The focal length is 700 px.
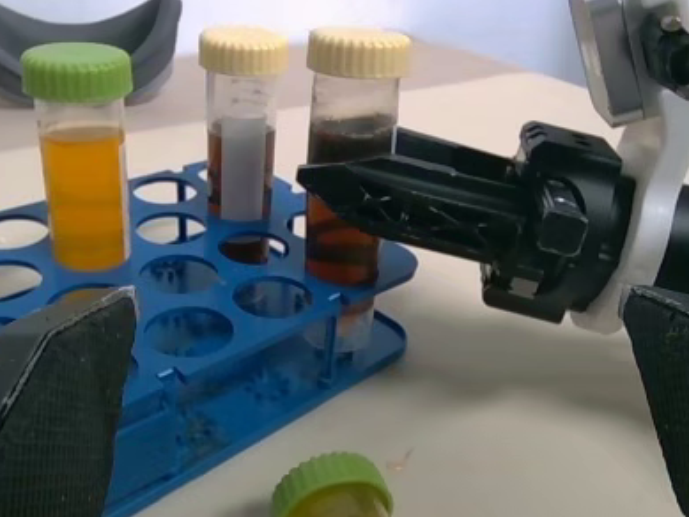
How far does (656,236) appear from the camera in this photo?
0.739 ft

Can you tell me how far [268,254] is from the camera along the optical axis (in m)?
0.282

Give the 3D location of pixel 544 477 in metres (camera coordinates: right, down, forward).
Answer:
(0.066, 0.072, 0.232)

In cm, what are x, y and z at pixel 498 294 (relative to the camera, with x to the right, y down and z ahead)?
(5.5, 1.3, 25.1)

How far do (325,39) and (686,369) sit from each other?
6.58 inches

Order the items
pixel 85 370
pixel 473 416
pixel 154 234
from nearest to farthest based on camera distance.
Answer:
pixel 85 370
pixel 473 416
pixel 154 234

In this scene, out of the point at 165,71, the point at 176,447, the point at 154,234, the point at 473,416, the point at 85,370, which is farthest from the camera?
the point at 165,71

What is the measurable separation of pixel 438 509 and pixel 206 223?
14.5 cm

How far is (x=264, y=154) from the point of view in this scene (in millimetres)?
285

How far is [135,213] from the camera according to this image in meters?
0.295

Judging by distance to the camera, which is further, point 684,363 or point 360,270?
point 360,270

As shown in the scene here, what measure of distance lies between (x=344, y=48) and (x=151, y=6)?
0.428m

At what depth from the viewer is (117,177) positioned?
24.4 cm

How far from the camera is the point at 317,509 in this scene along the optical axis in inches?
7.77

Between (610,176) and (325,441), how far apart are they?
0.130m

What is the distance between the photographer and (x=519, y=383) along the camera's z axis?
27.7 cm

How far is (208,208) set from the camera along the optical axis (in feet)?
0.980

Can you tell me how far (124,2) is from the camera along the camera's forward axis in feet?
2.104

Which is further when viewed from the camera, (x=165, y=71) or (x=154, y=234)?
(x=165, y=71)

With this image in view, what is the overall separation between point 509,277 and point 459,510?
79 millimetres

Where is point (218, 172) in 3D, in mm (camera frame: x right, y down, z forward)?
(-52, -36, 288)

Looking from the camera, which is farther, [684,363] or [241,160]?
[241,160]

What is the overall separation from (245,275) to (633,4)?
0.153m
